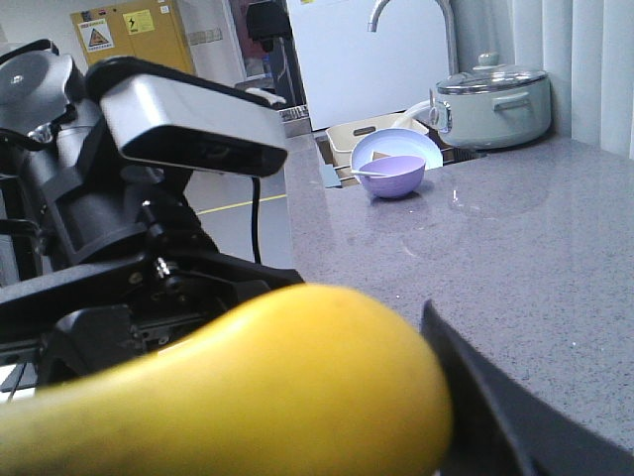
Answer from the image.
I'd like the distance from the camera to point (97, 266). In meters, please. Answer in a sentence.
The estimated depth of point (97, 266) from the camera is 0.174 meters.
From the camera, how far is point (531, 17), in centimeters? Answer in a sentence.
From the viewpoint of this photo, point (531, 17) is 103.3 centimeters away.
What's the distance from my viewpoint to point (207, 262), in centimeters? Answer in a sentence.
Seen from the camera, point (207, 262) lies at a depth of 19.5 centimeters.
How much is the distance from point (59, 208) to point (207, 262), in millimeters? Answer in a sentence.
The actual distance between point (59, 208) and point (207, 262) is close to 61 millimeters.
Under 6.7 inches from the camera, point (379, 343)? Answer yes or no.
yes
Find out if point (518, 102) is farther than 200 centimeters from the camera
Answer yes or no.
no
